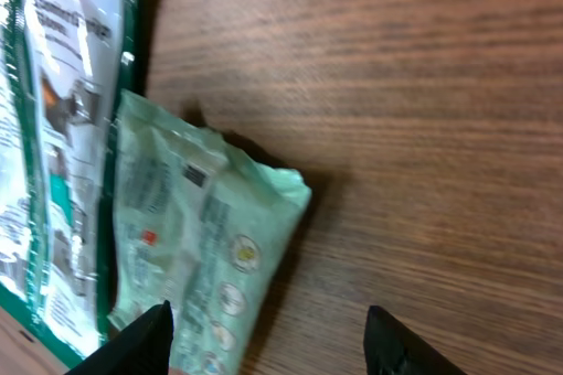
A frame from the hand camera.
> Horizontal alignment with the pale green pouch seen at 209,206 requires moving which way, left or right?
Pretty sure it's left.
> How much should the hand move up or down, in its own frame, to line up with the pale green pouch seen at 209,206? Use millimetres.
Around 15 millimeters up, I think.
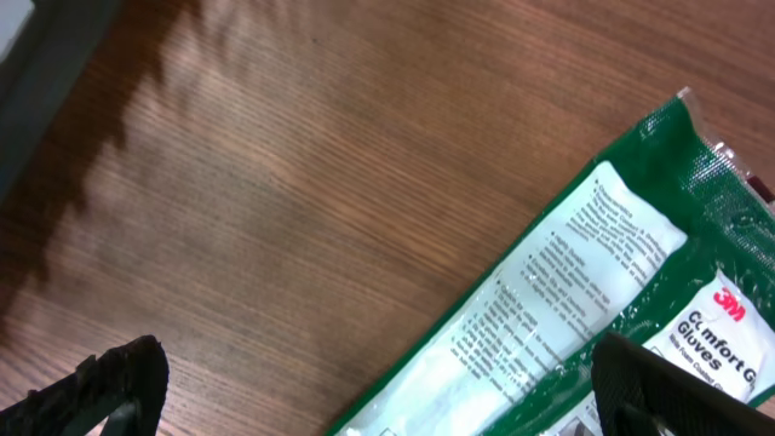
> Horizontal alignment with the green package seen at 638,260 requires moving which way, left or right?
Pretty sure it's right.
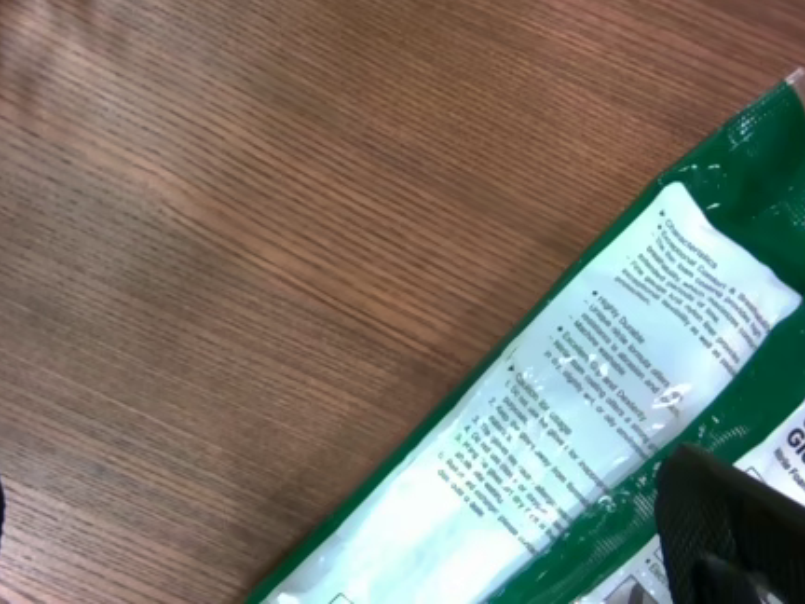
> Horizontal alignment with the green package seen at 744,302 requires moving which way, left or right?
Pretty sure it's right.
